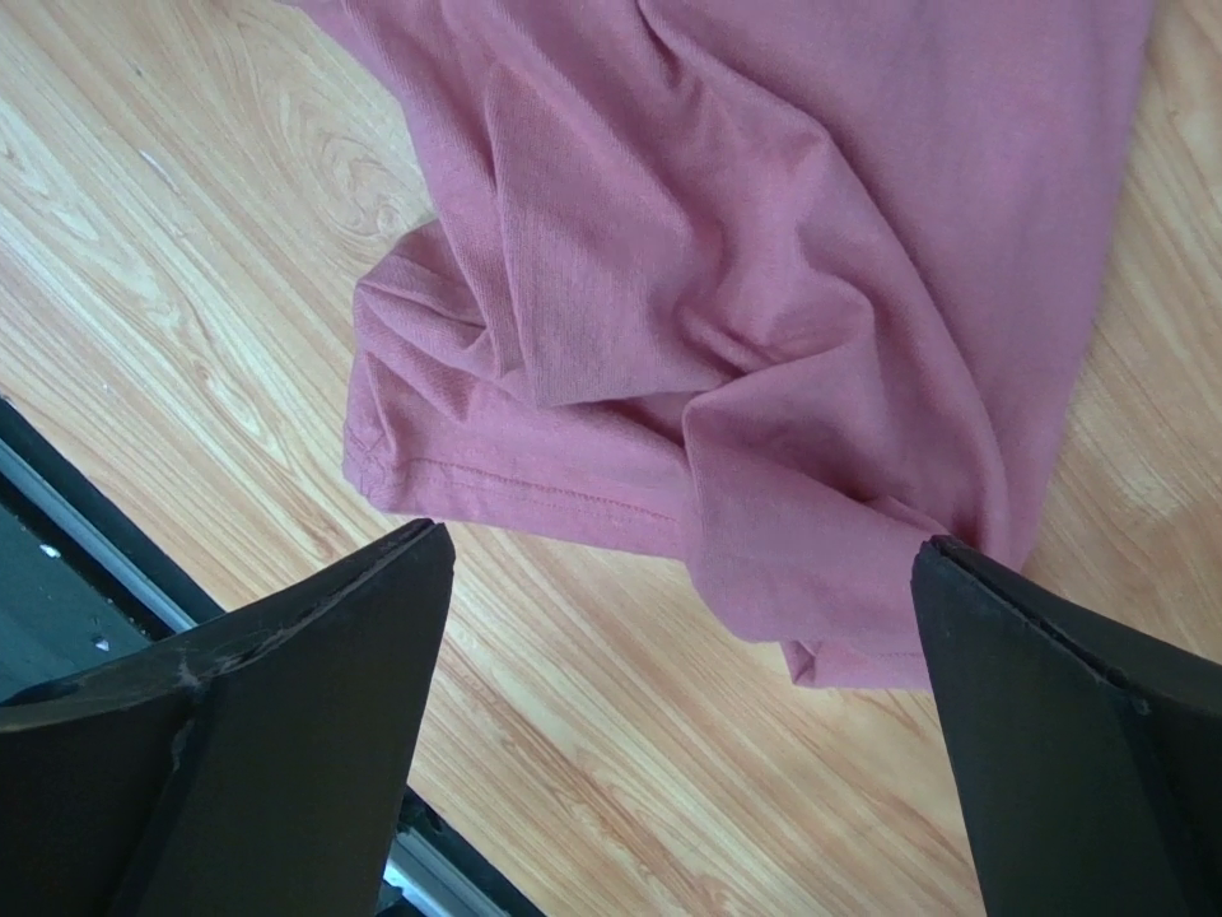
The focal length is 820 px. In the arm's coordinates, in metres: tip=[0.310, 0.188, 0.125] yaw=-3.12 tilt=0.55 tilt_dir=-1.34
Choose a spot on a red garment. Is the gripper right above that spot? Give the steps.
Red garment: at (724, 326)
Spot straight below the gripper: (722, 418)
Gap right in the picture ≈ -0.001 m
Gap up in the picture ≈ 0.023 m
Picture right, in the arm's axes = (cos(yaw), sin(yaw)) = (cos(-3.12), sin(-3.12)) = (-1.000, -0.022)
Picture up, in the arm's axes = (-sin(yaw), cos(yaw)) = (0.022, -1.000)
Move = gap right * picture right + gap up * picture up = -0.001 * (-1.000, -0.022) + 0.023 * (0.022, -1.000) = (0.002, -0.023) m
New position = tip + move = (0.310, 0.188) + (0.002, -0.023) = (0.312, 0.165) m
Distance to move = sqrt(0.002^2 + (-0.023)^2) = 0.023 m
Lined up (within 0.02 m)? 0.023 >= 0.02, so no
